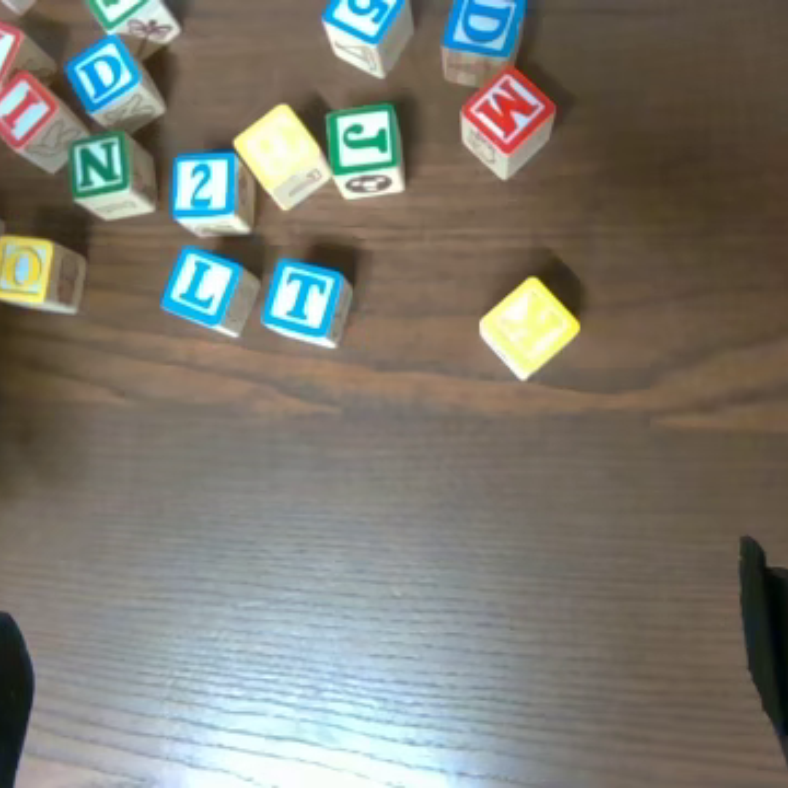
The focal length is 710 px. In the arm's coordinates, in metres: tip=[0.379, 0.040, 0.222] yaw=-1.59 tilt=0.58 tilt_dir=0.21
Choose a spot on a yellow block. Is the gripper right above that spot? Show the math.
Yellow block: at (528, 327)
Going straight down, the gripper lands at: (440, 535)
Offset right in the image ≈ 0.038 m
Offset up in the image ≈ 0.087 m
Image right, in the arm's axes = (cos(yaw), sin(yaw)) = (cos(-1.59), sin(-1.59)) = (-0.019, -1.000)
Image up, in the arm's axes = (-sin(yaw), cos(yaw)) = (1.000, -0.019)
Move = offset right · image right + offset up · image up = 0.038 · (-0.019, -1.000) + 0.087 · (1.000, -0.019) = (0.086, -0.040) m
New position = tip + move = (0.379, 0.040) + (0.086, -0.040) = (0.465, 0.000) m
Length of the move = √(0.086² + (-0.040)²) = 0.095 m
Lined up (within 0.02 m)? 0.095 ≥ 0.02, so no
